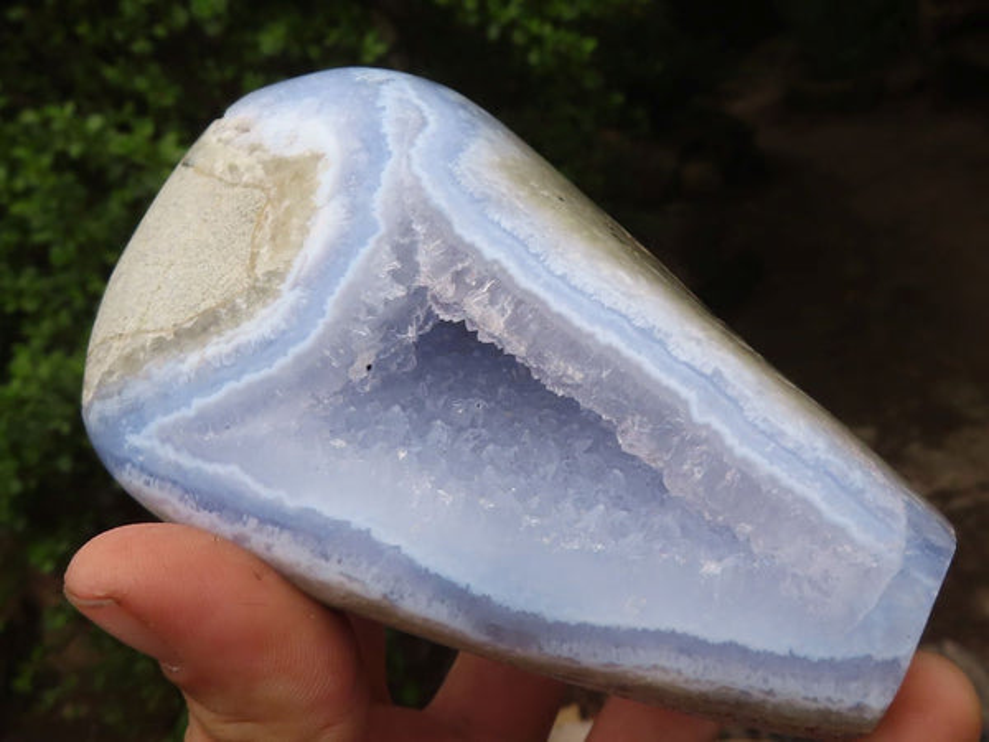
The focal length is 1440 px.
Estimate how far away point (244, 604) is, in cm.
17.7
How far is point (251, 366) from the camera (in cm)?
18.3
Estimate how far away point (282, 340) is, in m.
0.183
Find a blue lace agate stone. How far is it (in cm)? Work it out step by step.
Location: (492, 419)
Endpoints: (142, 221), (907, 650)
Size in pixels = √((907 - 142)² + (650 - 221)²) = 877 px
Actual size ≈ 11.2 cm
Depth = focal length × actual size / size in pixels = 1440 × 11.2 / 877 = 18.4 cm
